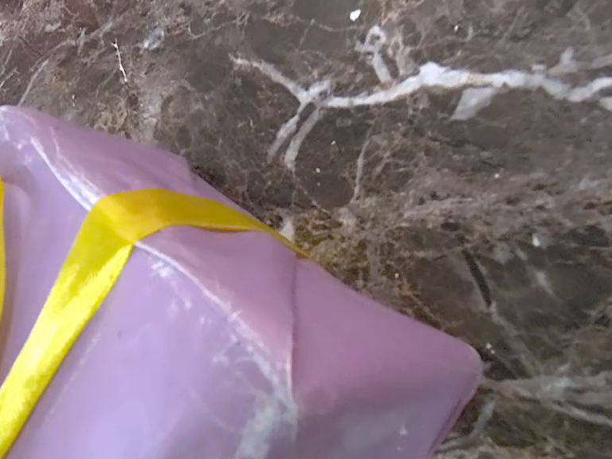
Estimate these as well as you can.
Q: The point at (242, 139) vs the point at (245, 293): is the first one farther from the camera? Return a boolean.
A: true
Q: What's the z-distance of the point at (334, 187) from the camera (millimetres)? No need to be exact.
A: 182
Q: Tell me the distance from the viewpoint to the point at (249, 335). [millimetres] No need to be exact.
A: 93
Q: farther from camera: the point at (241, 449) than the point at (453, 96)? Return a boolean.
A: false
